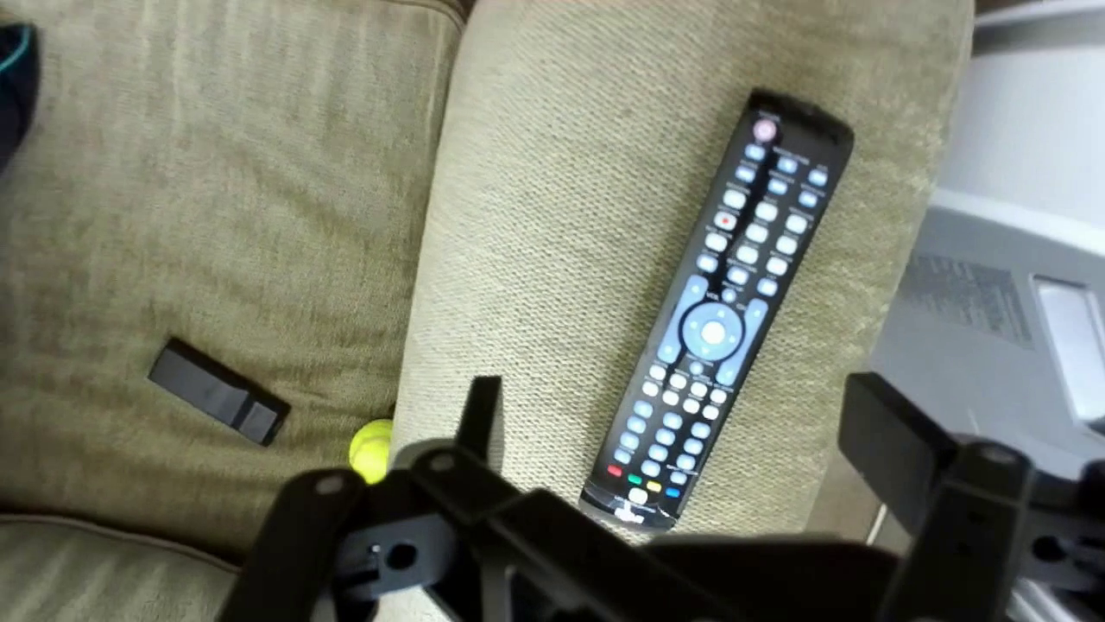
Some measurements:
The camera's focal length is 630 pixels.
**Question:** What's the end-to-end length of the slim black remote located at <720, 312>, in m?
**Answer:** 0.209m

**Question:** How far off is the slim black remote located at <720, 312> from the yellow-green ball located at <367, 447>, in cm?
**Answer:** 43.5cm

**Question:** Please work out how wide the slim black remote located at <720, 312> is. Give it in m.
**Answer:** 0.047m

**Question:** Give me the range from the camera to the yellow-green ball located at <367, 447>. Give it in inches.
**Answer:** 24.0in

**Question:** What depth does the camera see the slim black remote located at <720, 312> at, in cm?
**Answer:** 28.0cm

